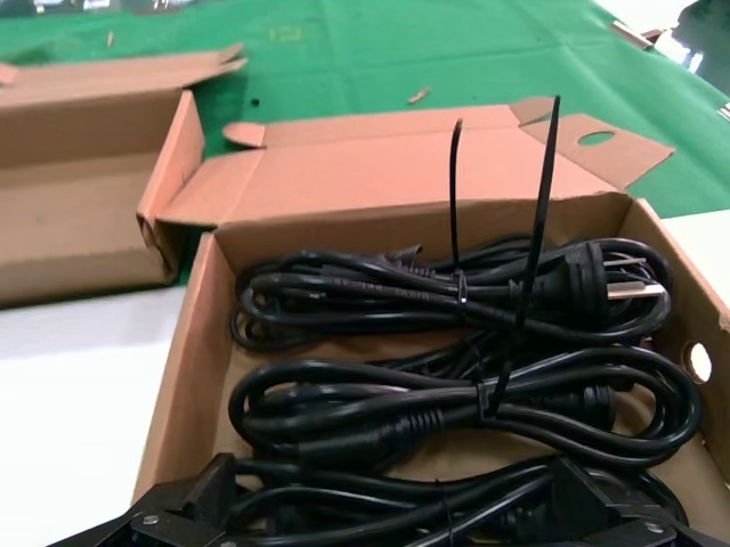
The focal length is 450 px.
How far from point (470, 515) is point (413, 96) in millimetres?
406

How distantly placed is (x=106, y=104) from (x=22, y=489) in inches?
12.05

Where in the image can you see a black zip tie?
(453, 182)

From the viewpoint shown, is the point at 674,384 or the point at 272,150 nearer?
the point at 674,384

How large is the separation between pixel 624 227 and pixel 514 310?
4.22 inches

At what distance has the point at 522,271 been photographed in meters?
0.213

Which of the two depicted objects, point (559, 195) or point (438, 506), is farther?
point (559, 195)

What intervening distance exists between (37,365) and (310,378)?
0.178 metres

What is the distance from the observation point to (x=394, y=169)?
1.060 feet

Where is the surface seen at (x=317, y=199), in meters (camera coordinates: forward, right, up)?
(0.276, -0.031, 0.047)

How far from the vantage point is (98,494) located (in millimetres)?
205

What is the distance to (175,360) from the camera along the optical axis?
188mm

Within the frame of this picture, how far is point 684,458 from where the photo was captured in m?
0.206

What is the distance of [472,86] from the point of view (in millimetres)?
474

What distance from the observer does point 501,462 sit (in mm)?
209

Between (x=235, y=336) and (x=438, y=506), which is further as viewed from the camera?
(x=235, y=336)

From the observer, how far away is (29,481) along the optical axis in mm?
211

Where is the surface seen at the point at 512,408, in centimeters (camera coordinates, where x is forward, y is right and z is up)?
(18.9, 6.1, -5.6)
